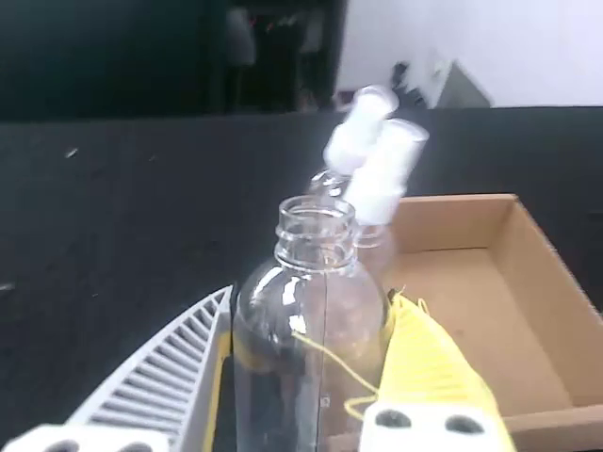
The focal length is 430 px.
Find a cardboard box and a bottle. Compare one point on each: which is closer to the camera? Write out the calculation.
Cardboard box: pixel (491, 278), depth ≈ 31.4 cm
Bottle: pixel (313, 291), depth ≈ 10.5 cm
Depths: 10.5 < 31.4
Closer: bottle
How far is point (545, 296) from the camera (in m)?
0.271
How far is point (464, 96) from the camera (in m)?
1.245
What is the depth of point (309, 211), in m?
0.104
